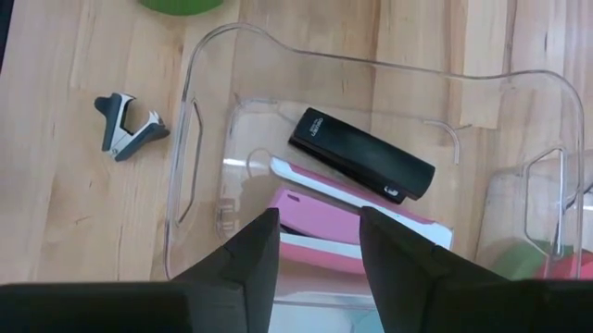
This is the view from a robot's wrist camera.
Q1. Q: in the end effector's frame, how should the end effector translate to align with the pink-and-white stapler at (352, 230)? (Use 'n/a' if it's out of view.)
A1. 0.037 meters to the right / 0.080 meters down

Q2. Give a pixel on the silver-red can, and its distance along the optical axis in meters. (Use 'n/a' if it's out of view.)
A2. n/a

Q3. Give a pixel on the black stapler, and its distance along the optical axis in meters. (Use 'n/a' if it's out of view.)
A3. (360, 158), 0.239 meters

